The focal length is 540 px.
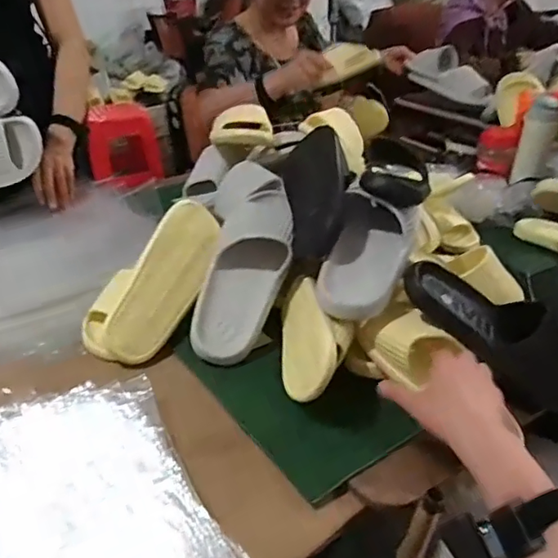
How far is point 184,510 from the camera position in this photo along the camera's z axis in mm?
505

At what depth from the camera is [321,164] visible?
75.9cm

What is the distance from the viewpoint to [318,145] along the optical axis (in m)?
0.81

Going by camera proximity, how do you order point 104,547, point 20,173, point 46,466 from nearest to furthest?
point 104,547 → point 46,466 → point 20,173

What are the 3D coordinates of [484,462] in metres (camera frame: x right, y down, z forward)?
(0.170, 0.152, 0.443)

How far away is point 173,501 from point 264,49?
55.53 inches

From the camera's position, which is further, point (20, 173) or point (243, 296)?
point (20, 173)

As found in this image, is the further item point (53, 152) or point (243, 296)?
point (53, 152)

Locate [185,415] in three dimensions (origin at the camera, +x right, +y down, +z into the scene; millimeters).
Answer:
(-110, 162, 639)

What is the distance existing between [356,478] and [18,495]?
33.8 centimetres

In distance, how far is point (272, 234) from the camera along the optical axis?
74.9 cm

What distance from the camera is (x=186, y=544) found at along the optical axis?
474 millimetres

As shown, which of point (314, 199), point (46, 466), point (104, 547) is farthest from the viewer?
point (314, 199)

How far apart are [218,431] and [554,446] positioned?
518 millimetres

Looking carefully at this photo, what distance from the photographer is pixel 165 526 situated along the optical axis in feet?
1.60

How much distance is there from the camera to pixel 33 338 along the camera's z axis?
77.6 centimetres

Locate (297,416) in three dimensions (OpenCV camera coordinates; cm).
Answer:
(2.3, 16.4, 64.2)

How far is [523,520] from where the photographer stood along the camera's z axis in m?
0.41

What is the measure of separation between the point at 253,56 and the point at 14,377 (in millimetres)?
1210

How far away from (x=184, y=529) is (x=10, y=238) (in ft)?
2.49

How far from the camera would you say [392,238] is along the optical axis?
754mm

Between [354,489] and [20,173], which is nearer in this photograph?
[354,489]

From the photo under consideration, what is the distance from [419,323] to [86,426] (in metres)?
0.41
